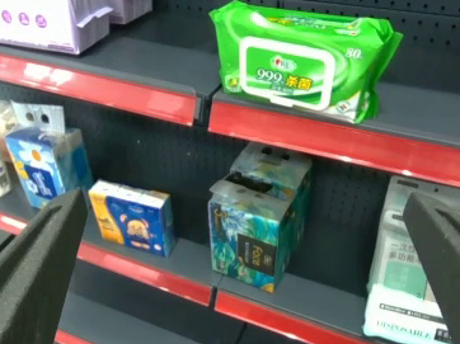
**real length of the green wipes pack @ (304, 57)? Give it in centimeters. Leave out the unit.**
19

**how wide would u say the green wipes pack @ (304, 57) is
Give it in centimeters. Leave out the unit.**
10

